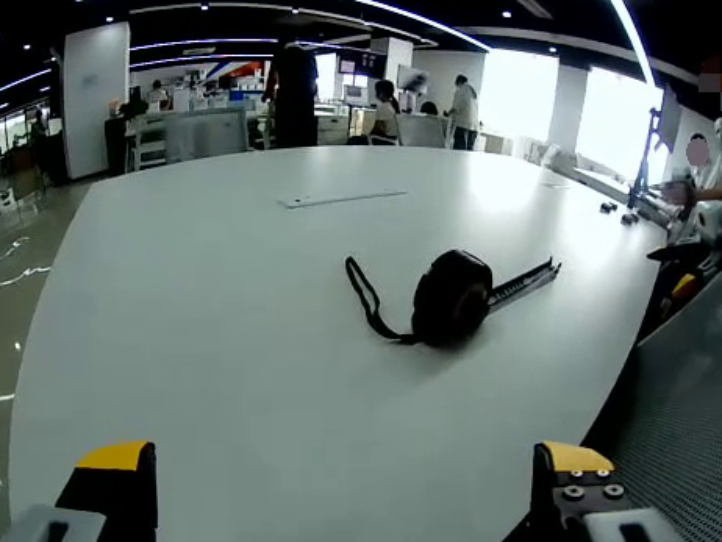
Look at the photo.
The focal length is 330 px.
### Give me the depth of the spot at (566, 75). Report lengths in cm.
Its depth is about 415.6 cm.

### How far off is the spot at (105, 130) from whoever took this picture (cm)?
Its depth is about 341.1 cm.

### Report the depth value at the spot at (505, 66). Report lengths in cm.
It's 501.8 cm away.

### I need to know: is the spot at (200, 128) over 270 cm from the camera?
No.

